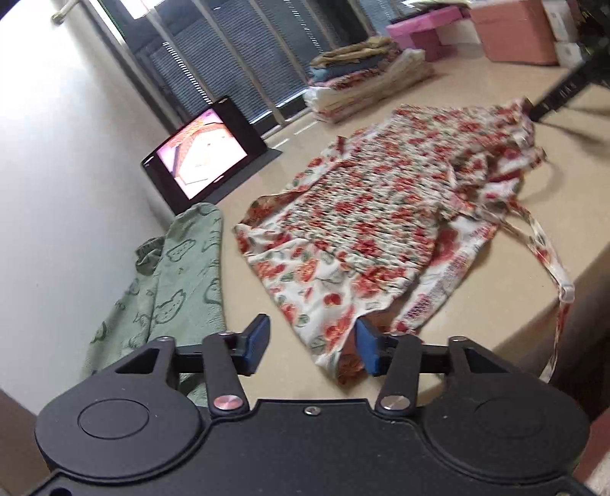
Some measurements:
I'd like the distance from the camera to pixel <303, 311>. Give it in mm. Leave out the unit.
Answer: 208
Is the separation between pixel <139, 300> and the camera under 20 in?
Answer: yes
